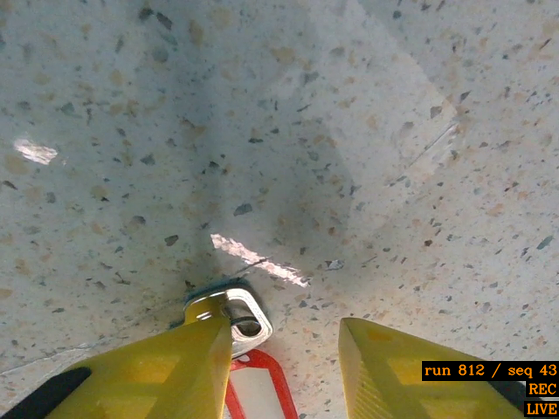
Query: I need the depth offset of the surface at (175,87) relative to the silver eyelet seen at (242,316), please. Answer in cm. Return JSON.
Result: {"estimate_cm": -3.1}
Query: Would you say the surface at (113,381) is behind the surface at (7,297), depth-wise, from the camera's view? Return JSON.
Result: {"estimate": false}
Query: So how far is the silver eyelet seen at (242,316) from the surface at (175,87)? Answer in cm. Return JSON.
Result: {"estimate_cm": 6.2}
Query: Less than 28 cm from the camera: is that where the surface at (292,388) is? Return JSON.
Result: {"estimate": true}
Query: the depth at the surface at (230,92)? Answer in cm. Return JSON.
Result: {"estimate_cm": 6.7}
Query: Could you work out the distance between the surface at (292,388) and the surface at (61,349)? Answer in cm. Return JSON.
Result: {"estimate_cm": 7.5}
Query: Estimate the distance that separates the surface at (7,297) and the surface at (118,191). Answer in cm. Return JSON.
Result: {"estimate_cm": 4.1}
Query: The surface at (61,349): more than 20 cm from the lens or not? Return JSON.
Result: {"estimate": false}
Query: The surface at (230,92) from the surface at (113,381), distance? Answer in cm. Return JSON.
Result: {"estimate_cm": 5.8}
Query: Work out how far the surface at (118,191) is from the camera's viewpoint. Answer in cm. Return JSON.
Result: {"estimate_cm": 7.3}
